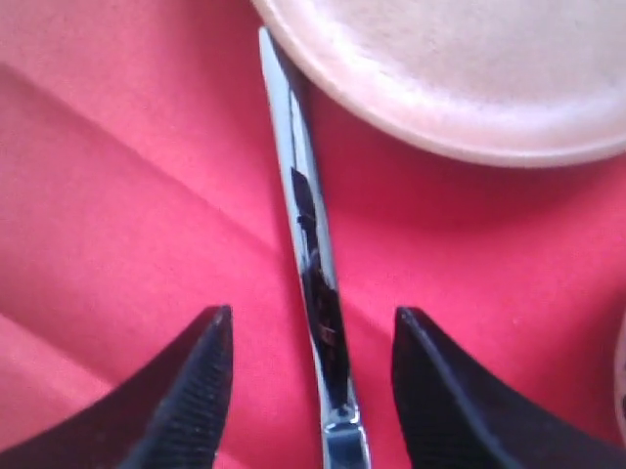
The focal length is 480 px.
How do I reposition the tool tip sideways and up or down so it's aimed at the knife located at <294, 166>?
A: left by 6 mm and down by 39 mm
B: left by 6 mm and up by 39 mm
B: left by 6 mm and up by 39 mm
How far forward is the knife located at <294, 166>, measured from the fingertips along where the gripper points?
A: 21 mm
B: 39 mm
A: 21 mm
